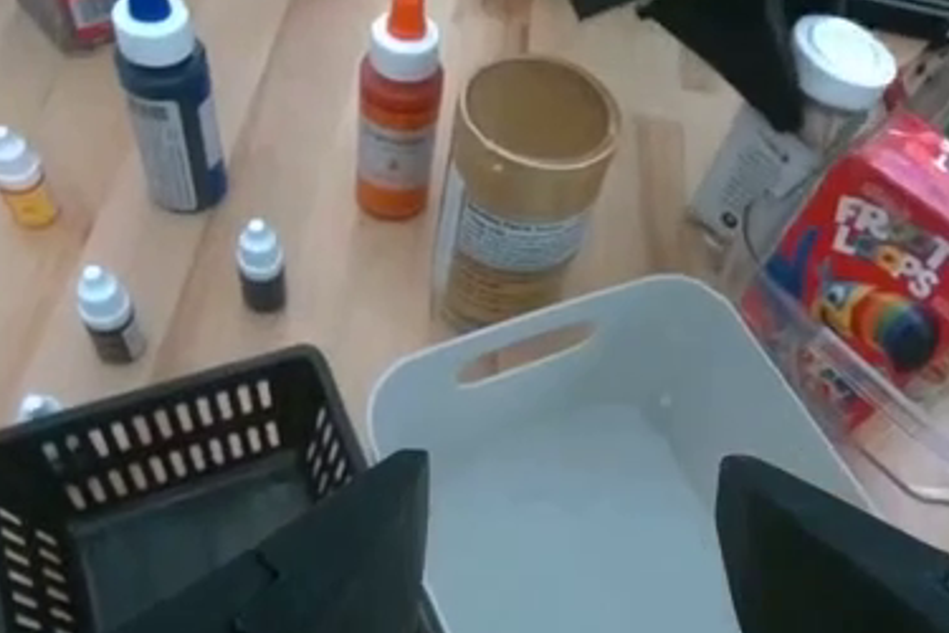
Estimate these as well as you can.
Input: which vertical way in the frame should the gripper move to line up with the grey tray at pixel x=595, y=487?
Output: down
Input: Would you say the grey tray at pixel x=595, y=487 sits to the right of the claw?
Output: yes
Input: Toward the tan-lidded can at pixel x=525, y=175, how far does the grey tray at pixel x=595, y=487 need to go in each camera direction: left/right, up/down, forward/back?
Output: left by 0.029 m, then up by 0.115 m, then back by 0.054 m
